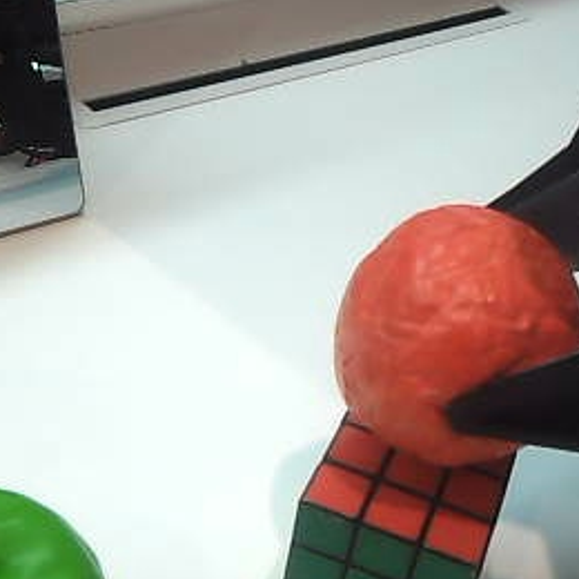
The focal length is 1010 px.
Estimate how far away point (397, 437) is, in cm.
28.6
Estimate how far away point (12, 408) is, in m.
0.389
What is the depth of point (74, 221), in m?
0.490
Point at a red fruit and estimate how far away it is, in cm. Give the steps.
Pixel: (466, 299)
Opposite edges: (381, 438), (525, 225)
Span in the image = sqrt((525 - 381)^2 + (438 - 225)^2) = 257 px
Physical span: about 7.2 cm
Distance from the camera = focal length * physical span / span in the image = 1010 * 7.2 / 257 = 28.3 cm
